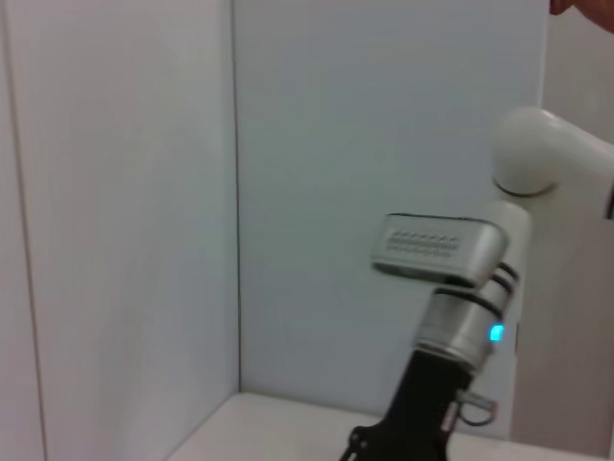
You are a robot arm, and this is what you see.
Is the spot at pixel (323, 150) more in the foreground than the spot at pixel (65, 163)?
no
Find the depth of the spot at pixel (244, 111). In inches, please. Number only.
31.5
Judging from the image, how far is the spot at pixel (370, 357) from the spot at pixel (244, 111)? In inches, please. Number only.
15.2
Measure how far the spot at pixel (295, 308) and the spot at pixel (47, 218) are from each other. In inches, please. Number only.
16.6
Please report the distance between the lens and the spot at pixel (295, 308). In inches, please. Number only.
33.3
